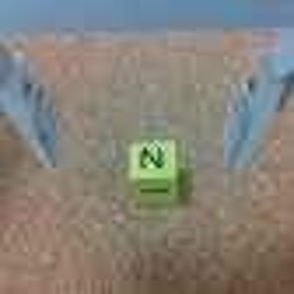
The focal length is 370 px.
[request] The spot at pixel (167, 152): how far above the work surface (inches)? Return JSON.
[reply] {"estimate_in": 1.4}
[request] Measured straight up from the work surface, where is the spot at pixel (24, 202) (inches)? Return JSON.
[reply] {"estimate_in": 0.0}
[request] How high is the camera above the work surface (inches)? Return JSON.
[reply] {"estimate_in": 9.6}
